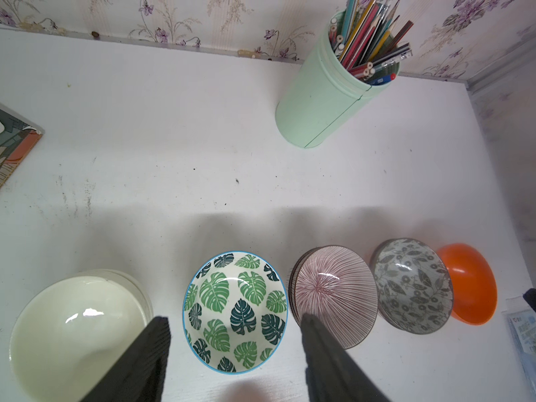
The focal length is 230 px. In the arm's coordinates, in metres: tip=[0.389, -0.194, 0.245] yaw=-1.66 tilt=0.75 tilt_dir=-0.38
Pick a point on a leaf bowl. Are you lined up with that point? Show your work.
Leaf bowl: at (235, 305)
Going straight down, the gripper lands at: (198, 283)
Error right in the image ≈ 0.052 m
Error up in the image ≈ -0.030 m
Image right, in the arm's axes = (cos(yaw), sin(yaw)) = (cos(-1.66), sin(-1.66)) = (-0.089, -0.996)
Image up, in the arm's axes = (-sin(yaw), cos(yaw)) = (0.996, -0.089)
Move = error right × image right + error up × image up = 0.052 × (-0.089, -0.996) + (-0.030) × (0.996, -0.089) = (-0.035, -0.049) m
Target = tip + move = (0.389, -0.194) + (-0.035, -0.049) = (0.354, -0.243) m
Distance to move = √((-0.035)² + (-0.049)²) = 0.060 m
Lined up (within 0.02 m)? 0.060 ≥ 0.02, so no
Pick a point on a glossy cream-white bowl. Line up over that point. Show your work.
Glossy cream-white bowl: at (80, 323)
Going straight down, the gripper lands at: (198, 283)
Error right in the image ≈ -0.121 m
Error up in the image ≈ -0.036 m
Image right, in the arm's axes = (cos(yaw), sin(yaw)) = (cos(-1.66), sin(-1.66)) = (-0.089, -0.996)
Image up, in the arm's axes = (-sin(yaw), cos(yaw)) = (0.996, -0.089)
Move = error right × image right + error up × image up = -0.121 × (-0.089, -0.996) + (-0.036) × (0.996, -0.089) = (-0.025, 0.124) m
Target = tip + move = (0.389, -0.194) + (-0.025, 0.124) = (0.364, -0.070) m
Distance to move = √((-0.025)² + 0.124²) = 0.126 m
Lined up to begin with (within 0.02 m)? 0.126 ≥ 0.02, so no
